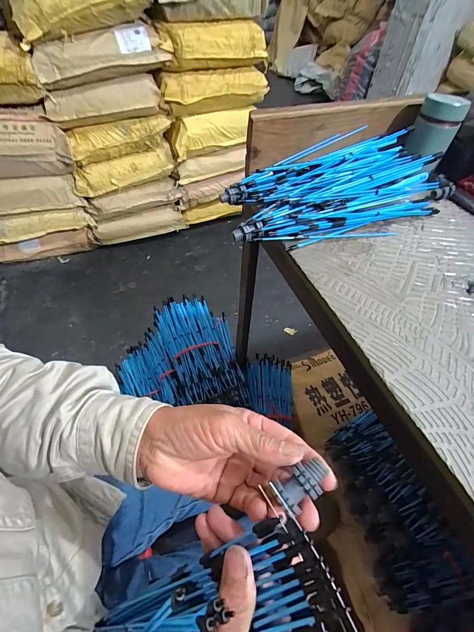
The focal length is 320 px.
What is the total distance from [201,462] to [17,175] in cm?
133.3

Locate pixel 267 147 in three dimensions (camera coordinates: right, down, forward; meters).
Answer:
(0.046, -0.256, 0.492)

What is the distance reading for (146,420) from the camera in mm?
238

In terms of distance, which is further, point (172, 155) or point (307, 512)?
point (172, 155)

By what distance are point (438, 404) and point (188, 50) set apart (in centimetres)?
132.0

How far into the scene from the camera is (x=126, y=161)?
127.9cm

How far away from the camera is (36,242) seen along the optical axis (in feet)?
4.432

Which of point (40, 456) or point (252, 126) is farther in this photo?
point (252, 126)

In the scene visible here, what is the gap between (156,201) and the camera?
4.681 feet

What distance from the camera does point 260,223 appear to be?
0.402 meters

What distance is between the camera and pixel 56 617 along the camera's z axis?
25.8 cm

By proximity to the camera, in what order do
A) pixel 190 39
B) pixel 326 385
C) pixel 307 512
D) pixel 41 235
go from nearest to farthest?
pixel 307 512
pixel 326 385
pixel 190 39
pixel 41 235

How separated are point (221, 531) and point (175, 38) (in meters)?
1.363

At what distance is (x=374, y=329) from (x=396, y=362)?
0.042 metres

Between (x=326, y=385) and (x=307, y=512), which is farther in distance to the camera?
(x=326, y=385)

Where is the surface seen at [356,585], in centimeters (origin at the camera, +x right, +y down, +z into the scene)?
(25.5, 57.2, 68.8)

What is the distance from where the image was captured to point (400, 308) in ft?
1.216

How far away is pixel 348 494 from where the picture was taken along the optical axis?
742 mm

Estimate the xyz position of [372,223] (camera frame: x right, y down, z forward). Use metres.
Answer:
(0.193, -0.132, 0.461)

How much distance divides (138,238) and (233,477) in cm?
143.4

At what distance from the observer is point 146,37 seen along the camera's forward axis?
1049mm

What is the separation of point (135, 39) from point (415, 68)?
5.484ft

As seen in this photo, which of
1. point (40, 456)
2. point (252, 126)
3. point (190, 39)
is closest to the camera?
point (40, 456)
